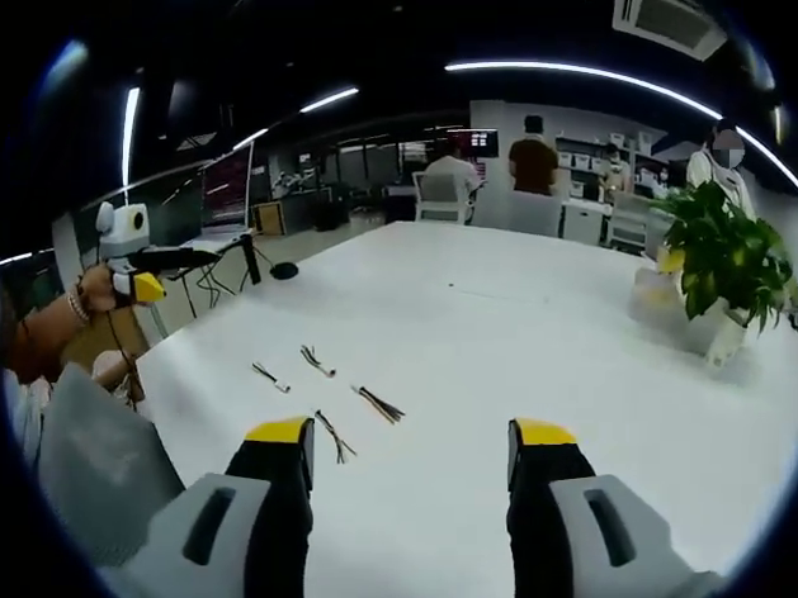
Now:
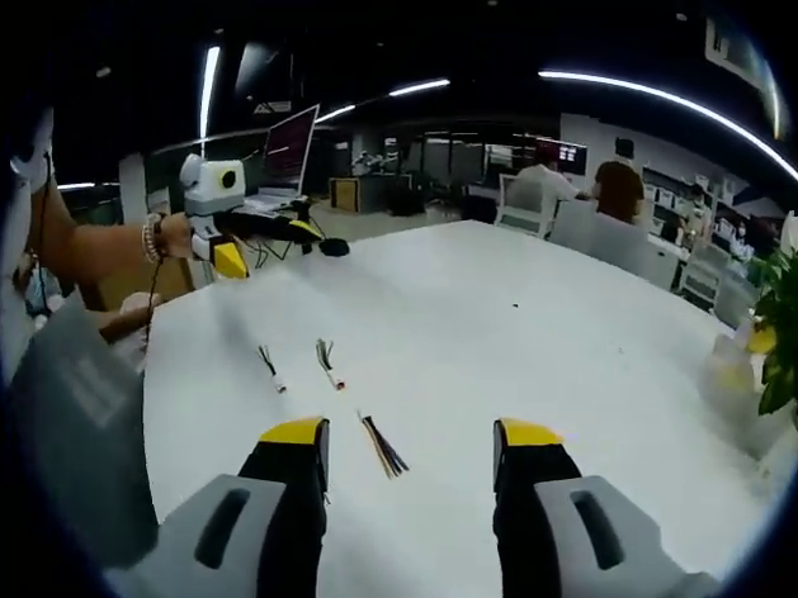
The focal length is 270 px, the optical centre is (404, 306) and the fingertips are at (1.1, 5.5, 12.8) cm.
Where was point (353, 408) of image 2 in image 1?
[348, 386]
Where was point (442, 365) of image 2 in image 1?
[406, 341]
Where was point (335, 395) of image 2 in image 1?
[330, 382]
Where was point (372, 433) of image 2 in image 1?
[369, 398]
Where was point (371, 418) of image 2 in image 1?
[364, 387]
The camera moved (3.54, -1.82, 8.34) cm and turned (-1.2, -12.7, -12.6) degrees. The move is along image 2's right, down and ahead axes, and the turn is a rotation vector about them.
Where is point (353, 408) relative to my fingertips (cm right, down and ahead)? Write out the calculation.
Same point in image 1: (348, 386)
Lens distortion: small
Corrected for the turn = (348, 386) rotated by (1.2, 12.7, 12.6) degrees = (393, 371)
Shift in x = 393 - 353 = 40 px
Pixels from centre = 393 - 404 = -11 px
Depth = (focal length * move right - pixels from centre * move ahead) / shift = (270 * 3.54 - (-11) * 8.34) / 40 = (955.8 - (-91.74)) / 40 = 1047.54 / 40 = 26.2 cm
Right of the camera ≈ -5.3 cm
Down from the camera ≈ 10.6 cm
Offset = (right, down, depth) - fingertips = (-5.3, 10.6, 26.2) - (1.1, 5.5, 12.8) = (-6.4, 5.1, 13.4) cm
Would the fingertips close on that exact spot? no
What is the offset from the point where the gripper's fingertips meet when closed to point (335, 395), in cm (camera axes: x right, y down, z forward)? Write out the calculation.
Same point in image 1: (330, 382)
Lens distortion: small
Corrected for the turn = (330, 382) rotated by (1.2, 12.7, 12.6) degrees = (378, 362)
Shift in x = 378 - 335 = 43 px
Pixels from centre = 378 - 404 = -26 px
Depth = (focal length * move right - pixels from centre * move ahead) / shift = (270 * 3.54 - (-26) * 8.34) / 43 = (955.8 - (-216.84)) / 43 = 1172.64 / 43 = 27.3 cm
Right of the camera ≈ -7.4 cm
Down from the camera ≈ 9.6 cm
Offset = (right, down, depth) - fingertips = (-7.4, 9.6, 27.3) - (1.1, 5.5, 12.8) = (-8.5, 4.1, 14.5) cm
Would the fingertips close on that exact spot? no
